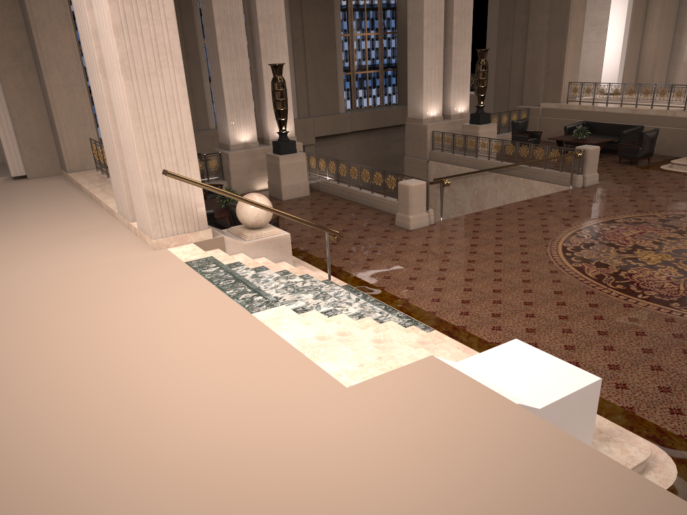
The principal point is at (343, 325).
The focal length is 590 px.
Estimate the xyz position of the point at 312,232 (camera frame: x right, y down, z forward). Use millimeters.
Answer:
(-561, -1709, 10860)

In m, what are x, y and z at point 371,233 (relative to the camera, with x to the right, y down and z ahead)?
(0.50, -1.64, 10.60)

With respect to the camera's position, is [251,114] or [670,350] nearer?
[670,350]

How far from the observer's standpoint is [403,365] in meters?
4.58

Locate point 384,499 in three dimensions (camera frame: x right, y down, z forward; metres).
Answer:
(0.21, 0.90, 3.06)

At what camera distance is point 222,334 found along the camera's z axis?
492 cm

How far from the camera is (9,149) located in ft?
37.7

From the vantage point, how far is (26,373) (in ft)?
14.7

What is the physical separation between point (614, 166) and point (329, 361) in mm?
13044

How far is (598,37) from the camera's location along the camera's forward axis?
2242cm

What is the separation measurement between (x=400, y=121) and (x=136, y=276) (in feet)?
64.5

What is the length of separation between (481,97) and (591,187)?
445 cm

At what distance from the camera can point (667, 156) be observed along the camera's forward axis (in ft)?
50.8

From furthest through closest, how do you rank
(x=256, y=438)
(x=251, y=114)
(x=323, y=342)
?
(x=251, y=114) > (x=323, y=342) > (x=256, y=438)

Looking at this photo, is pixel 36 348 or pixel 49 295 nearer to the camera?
pixel 36 348

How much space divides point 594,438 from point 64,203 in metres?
8.73

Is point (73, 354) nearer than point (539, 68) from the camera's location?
Yes

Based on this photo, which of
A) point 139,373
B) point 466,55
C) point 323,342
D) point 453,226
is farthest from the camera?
point 466,55

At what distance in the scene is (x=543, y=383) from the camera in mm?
4273

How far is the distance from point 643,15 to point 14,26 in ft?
63.0

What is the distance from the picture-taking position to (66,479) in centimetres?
333

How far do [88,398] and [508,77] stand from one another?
19253 mm

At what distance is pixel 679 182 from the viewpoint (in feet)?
42.2
